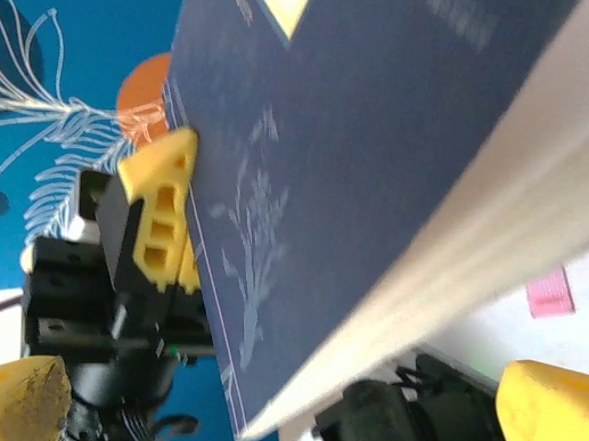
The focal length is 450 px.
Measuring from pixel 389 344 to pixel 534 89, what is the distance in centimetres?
7.0

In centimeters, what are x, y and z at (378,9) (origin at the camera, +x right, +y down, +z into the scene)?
(1.8, -4.4, 9.4)

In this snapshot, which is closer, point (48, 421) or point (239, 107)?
point (48, 421)

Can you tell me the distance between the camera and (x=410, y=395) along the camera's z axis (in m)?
0.476

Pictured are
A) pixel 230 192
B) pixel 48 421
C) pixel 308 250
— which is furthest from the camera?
pixel 230 192

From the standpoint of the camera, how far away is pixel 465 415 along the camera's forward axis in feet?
1.262

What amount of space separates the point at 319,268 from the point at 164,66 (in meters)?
0.589

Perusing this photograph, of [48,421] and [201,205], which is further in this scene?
[201,205]

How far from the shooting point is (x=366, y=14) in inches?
3.84

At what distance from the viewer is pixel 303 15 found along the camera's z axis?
0.393 ft

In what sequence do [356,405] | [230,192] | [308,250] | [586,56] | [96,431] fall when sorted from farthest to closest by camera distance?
[356,405] → [96,431] → [230,192] → [308,250] → [586,56]

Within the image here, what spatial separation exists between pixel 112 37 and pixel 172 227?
524 mm

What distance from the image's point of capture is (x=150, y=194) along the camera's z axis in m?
0.173

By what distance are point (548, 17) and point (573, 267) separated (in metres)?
0.298

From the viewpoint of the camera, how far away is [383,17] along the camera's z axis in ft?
0.304

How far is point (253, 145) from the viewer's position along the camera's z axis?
141mm

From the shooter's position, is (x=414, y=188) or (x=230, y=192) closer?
(x=414, y=188)

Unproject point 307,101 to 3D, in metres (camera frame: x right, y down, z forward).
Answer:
(0.003, -0.031, 0.116)

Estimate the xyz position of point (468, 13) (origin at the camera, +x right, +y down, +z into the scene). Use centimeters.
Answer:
(2.9, -3.4, 7.4)

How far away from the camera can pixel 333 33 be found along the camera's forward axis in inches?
4.25

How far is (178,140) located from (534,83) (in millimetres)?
143

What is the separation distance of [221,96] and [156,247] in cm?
6.6

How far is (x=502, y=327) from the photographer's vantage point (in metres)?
0.382
